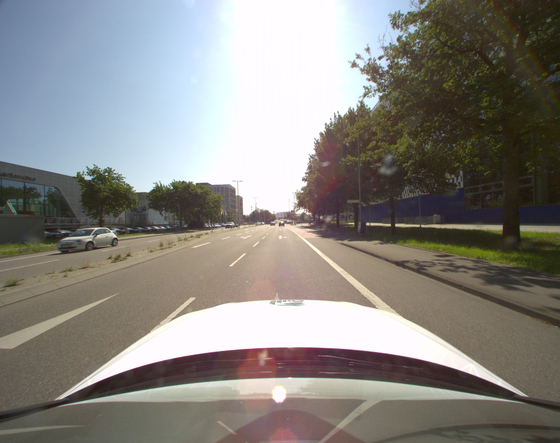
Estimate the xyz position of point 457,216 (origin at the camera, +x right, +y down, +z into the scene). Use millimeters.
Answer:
(24132, -544, 29075)

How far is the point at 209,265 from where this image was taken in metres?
7.34

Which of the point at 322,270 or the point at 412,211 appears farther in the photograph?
the point at 412,211

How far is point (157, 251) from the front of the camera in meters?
10.2

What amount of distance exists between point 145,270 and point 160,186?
43668 millimetres

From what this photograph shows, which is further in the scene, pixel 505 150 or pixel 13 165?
pixel 13 165

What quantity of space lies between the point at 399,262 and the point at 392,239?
6356mm

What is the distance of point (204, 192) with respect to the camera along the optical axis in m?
45.8

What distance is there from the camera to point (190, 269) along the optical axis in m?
6.82

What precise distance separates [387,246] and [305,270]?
6.16m

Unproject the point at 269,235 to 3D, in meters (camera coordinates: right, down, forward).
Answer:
(-1.69, 1.74, 24.54)

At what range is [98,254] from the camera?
1145 centimetres

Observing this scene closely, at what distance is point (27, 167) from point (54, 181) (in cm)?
433

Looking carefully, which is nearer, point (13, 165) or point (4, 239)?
point (4, 239)

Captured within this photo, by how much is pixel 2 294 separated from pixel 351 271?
25.6ft

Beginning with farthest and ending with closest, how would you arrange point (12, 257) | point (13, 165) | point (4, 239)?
point (13, 165) → point (4, 239) → point (12, 257)

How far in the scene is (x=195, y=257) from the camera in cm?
911

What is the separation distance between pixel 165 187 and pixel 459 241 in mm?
47192

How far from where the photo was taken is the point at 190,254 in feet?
33.2

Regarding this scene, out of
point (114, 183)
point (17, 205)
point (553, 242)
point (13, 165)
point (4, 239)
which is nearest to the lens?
point (553, 242)

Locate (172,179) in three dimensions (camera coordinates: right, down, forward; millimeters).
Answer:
(-25054, -9085, 47225)

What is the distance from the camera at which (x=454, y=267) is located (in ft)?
19.3

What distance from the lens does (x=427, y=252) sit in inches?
329
